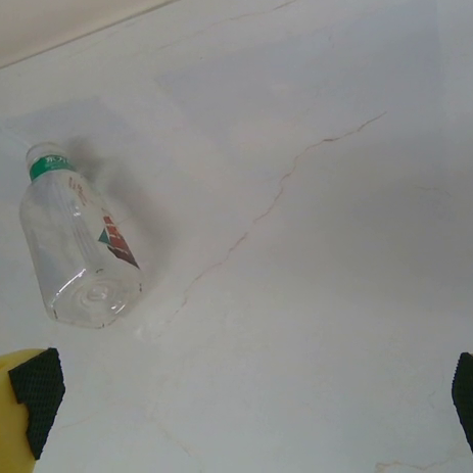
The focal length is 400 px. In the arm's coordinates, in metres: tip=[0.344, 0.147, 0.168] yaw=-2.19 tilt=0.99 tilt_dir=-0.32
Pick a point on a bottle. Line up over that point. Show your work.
Bottle: pixel (89, 276)
Going straight down, the gripper lands at: (373, 402)
Gap right in the picture ≈ -0.165 m
Gap up in the picture ≈ 0.076 m
Picture right, in the arm's axes = (cos(yaw), sin(yaw)) = (cos(-2.19), sin(-2.19)) = (-0.580, -0.814)
Picture up, in the arm's axes = (-sin(yaw), cos(yaw)) = (0.814, -0.580)
Move = gap right × picture right + gap up × picture up = -0.165 × (-0.580, -0.814) + 0.076 × (0.814, -0.580) = (0.158, 0.090) m
Target = tip + move = (0.344, 0.147) + (0.158, 0.090) = (0.502, 0.237) m
Length of the move = √(0.158² + 0.090²) = 0.182 m
Lined up to begin with (within 0.02 m)? 0.182 ≥ 0.02, so no
